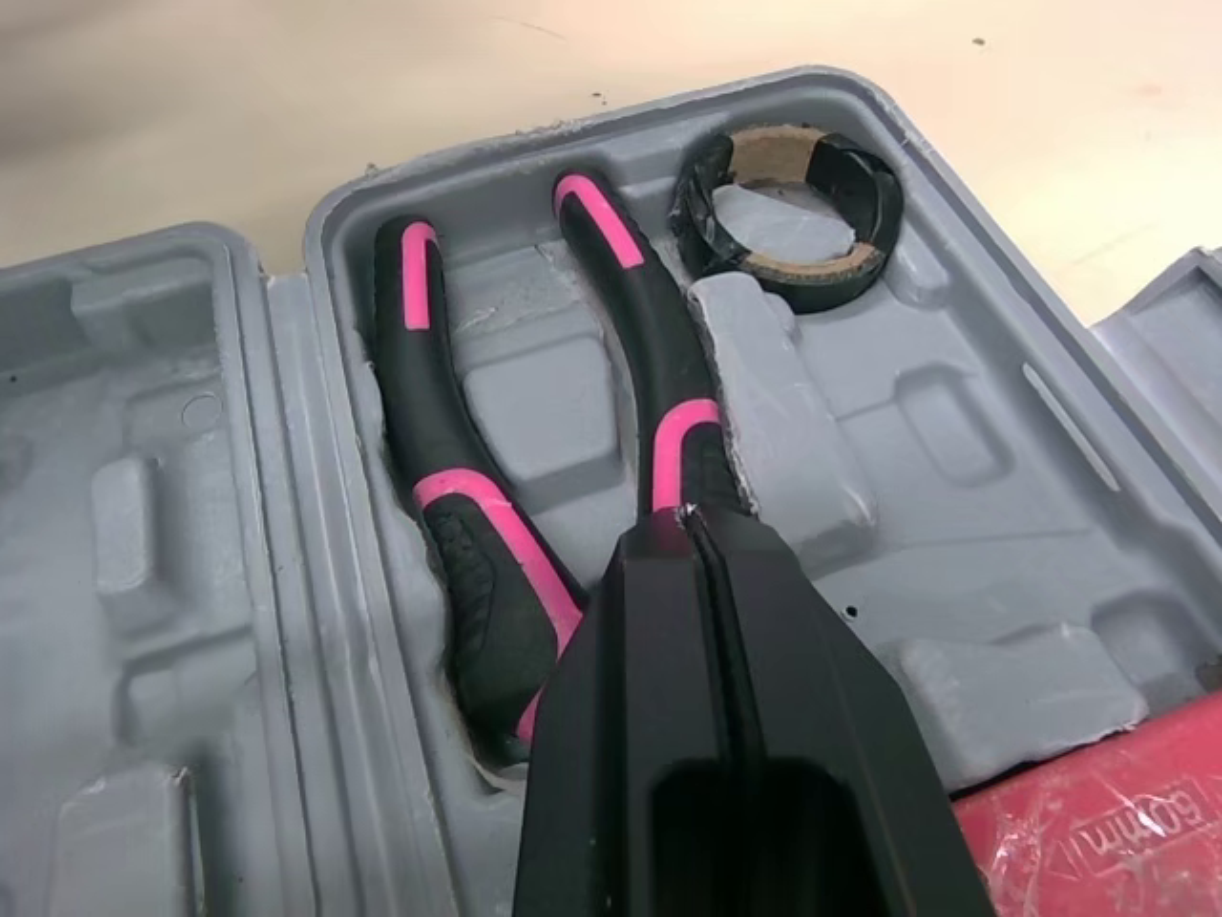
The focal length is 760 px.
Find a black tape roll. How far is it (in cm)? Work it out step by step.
Location: (774, 153)
Edge pixels: (681, 173), (891, 250)
Size in pixels = √((891 - 681)² + (250 - 173)²) = 224 px
Physical size ≈ 4.3 cm
Depth = focal length × physical size / size in pixels = 760 × 4.3 / 224 = 14.6 cm
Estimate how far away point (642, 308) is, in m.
0.13
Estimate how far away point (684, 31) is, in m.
0.20
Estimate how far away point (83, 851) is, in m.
0.10
